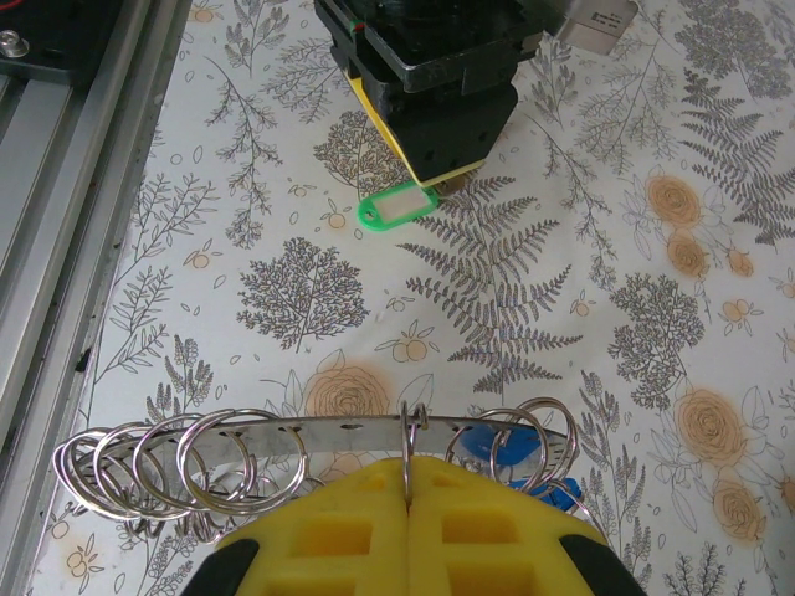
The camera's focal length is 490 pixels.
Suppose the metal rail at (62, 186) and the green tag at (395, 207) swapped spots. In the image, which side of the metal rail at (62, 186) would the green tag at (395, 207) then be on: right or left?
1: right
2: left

2: left

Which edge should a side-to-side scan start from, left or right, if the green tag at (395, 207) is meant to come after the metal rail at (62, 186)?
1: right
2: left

2: left

